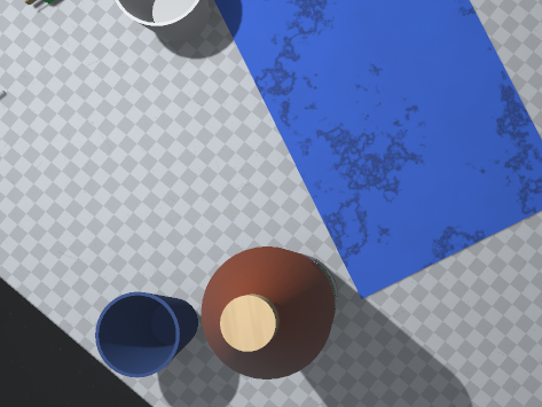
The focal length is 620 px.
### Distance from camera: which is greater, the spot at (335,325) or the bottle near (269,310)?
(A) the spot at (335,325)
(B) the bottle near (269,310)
(A) the spot at (335,325)

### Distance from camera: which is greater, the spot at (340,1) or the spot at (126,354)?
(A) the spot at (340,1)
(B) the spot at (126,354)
(A) the spot at (340,1)

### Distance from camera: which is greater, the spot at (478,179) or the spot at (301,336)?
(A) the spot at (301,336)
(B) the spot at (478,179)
(B) the spot at (478,179)

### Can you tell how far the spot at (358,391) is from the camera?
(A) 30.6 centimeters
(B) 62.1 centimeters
(B) 62.1 centimeters

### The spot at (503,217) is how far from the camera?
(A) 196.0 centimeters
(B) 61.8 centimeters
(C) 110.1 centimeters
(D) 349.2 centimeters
(B) 61.8 centimeters

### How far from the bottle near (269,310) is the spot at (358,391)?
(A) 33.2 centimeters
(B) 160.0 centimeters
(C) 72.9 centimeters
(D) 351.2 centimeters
(A) 33.2 centimeters

